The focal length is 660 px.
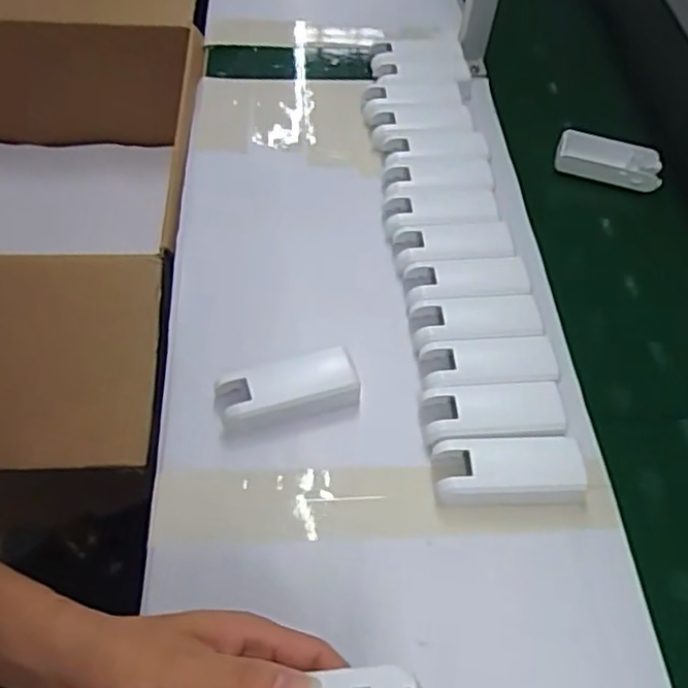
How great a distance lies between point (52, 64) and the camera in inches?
30.69

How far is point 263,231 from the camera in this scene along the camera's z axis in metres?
0.66

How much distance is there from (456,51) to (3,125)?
1.956 feet

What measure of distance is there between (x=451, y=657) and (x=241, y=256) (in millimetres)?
404

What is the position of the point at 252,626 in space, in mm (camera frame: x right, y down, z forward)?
(-47, 145, 339)

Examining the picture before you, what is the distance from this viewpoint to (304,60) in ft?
2.58

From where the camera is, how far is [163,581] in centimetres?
44.9

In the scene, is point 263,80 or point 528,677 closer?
point 528,677

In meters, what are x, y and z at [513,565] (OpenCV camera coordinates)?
(0.118, 0.154, 0.459)

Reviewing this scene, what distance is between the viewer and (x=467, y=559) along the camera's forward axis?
1.520 ft

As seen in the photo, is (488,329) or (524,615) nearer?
(524,615)

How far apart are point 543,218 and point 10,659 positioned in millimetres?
579

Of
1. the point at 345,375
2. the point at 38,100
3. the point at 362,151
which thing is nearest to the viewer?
the point at 345,375

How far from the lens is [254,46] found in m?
0.80

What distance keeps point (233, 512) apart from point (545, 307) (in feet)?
1.02

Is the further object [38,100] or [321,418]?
[38,100]

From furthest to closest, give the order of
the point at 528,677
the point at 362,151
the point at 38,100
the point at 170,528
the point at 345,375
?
the point at 38,100 → the point at 362,151 → the point at 345,375 → the point at 170,528 → the point at 528,677

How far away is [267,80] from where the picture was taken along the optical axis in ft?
2.51

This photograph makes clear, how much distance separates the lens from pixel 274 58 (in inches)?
31.29

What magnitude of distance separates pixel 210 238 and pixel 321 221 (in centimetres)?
11.1

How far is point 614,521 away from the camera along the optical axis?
0.48 metres

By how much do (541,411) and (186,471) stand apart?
272 millimetres

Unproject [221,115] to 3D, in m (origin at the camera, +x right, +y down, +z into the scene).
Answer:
(-0.135, -0.253, 0.731)
